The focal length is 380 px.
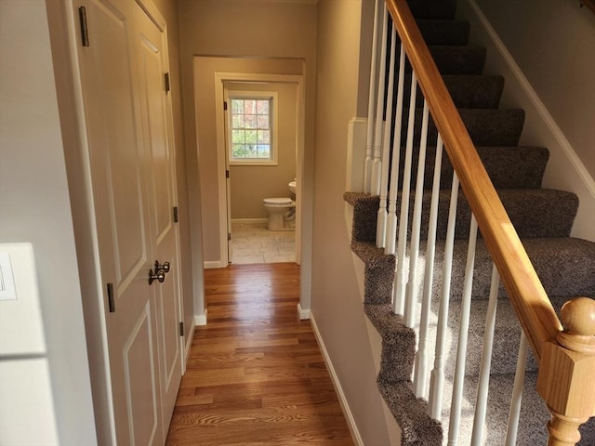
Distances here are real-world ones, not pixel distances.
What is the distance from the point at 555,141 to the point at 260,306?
2470mm

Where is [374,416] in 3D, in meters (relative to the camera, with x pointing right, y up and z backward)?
(0.32, -0.82, -1.60)

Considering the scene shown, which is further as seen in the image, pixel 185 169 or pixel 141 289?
pixel 185 169

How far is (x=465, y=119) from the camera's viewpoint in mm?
2076

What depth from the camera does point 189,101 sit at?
2641 mm

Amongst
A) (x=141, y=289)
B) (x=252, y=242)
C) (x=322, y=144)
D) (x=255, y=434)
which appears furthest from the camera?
(x=252, y=242)

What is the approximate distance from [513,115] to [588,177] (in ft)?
1.76

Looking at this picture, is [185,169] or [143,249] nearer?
[143,249]

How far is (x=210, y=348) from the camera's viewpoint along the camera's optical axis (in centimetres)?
272

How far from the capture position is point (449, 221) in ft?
3.30

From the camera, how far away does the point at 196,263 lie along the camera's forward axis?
9.49ft

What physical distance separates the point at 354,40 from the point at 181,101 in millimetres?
1356

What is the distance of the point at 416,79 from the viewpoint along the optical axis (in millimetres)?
1206

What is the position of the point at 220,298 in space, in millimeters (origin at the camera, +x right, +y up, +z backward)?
(-710, -701, -3523)

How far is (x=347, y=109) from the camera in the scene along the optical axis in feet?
6.10

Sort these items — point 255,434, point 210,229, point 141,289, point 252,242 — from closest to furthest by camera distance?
point 141,289 < point 255,434 < point 210,229 < point 252,242

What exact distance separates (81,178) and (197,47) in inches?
77.7

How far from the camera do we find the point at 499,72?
2.28 meters

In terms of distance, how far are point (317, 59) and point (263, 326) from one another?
204cm

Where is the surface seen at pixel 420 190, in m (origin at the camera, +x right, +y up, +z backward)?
(0.38, 0.10, -1.18)

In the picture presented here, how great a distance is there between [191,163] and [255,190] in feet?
11.3

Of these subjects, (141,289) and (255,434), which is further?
(255,434)

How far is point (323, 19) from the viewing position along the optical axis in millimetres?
2408
